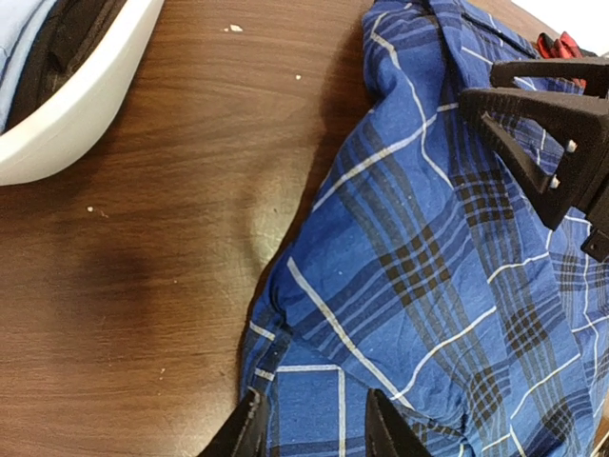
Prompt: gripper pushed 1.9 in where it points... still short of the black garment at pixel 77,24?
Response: yes

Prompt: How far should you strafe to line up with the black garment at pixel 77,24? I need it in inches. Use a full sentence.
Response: The side offset from the fingertips to the black garment at pixel 77,24 works out to 5.0 in to the left.

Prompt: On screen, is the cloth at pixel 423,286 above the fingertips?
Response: Yes.

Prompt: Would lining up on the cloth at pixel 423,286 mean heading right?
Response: yes

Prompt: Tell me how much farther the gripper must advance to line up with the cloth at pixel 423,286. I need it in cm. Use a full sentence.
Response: Along the tool axis, the cloth at pixel 423,286 sits beyond the tool tip by 8.0 cm.

